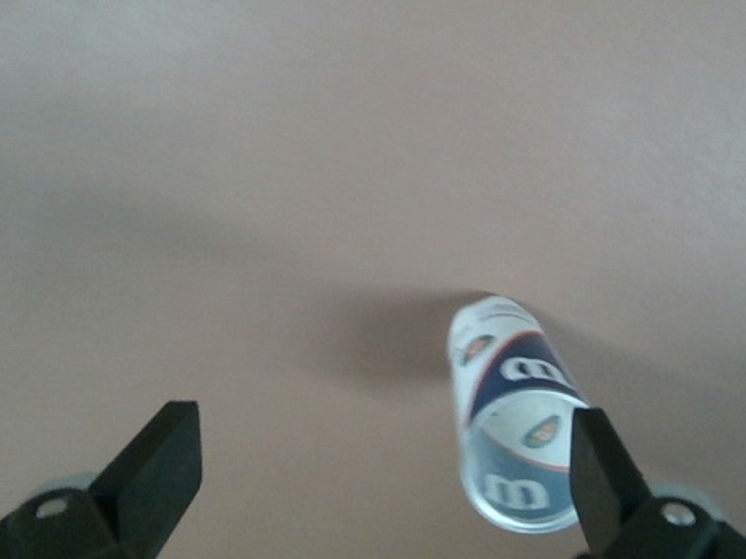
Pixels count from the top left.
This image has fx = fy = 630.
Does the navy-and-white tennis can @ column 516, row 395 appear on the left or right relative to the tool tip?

Looks like right.

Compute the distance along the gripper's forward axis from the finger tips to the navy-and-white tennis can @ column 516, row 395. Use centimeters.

Roughly 15.7 centimeters ahead of the tips.

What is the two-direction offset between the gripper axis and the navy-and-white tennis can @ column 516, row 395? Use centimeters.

Move the gripper 5.6 centimeters right and 5.1 centimeters down.

